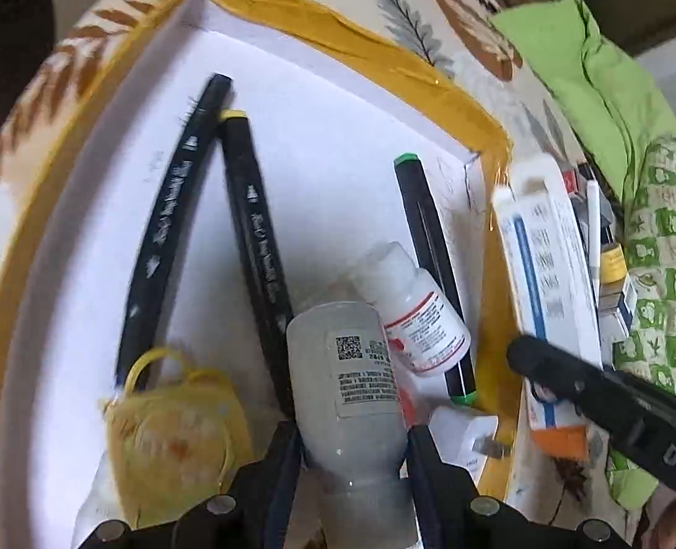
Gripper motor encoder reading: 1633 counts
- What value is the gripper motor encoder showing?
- 1633 counts
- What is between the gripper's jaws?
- a whitish bottle
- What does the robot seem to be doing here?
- picking up or placing an item
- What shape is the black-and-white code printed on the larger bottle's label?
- square
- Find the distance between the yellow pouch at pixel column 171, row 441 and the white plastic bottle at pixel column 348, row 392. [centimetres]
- Around 6 cm, point to point.
